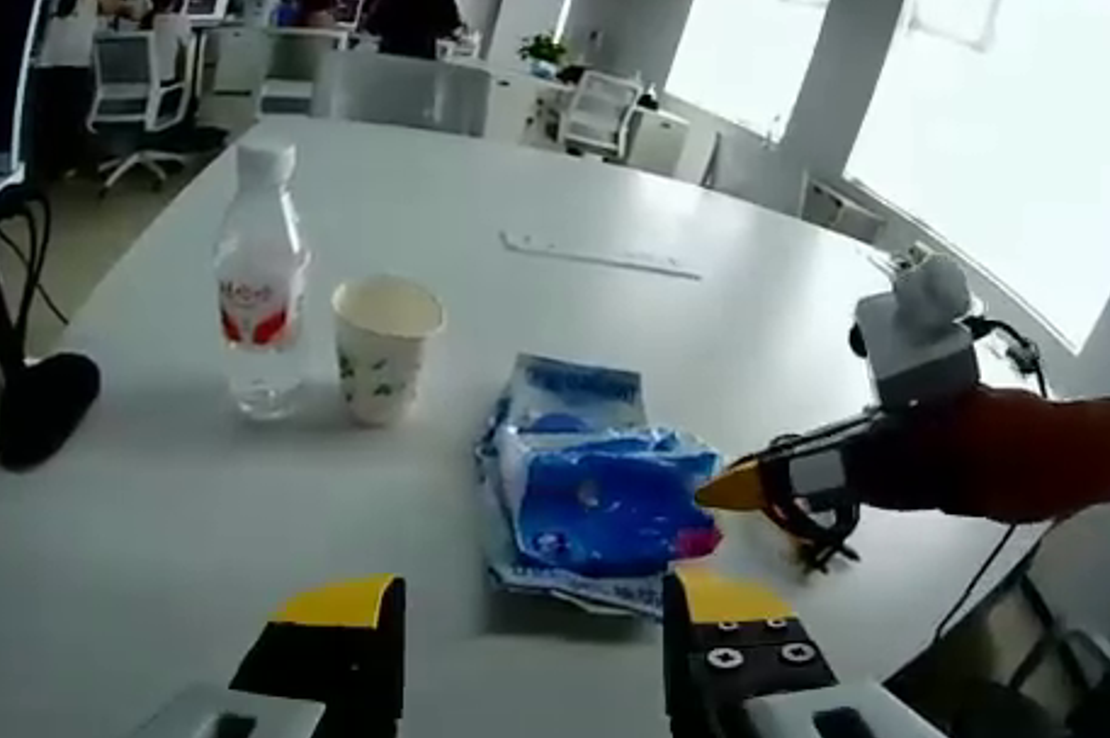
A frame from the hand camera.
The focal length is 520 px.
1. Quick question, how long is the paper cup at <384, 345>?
The physical length of the paper cup at <384, 345> comes to roughly 9.5 centimeters.
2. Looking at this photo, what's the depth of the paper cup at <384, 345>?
The paper cup at <384, 345> lies at roughly 28.7 centimeters from the camera.
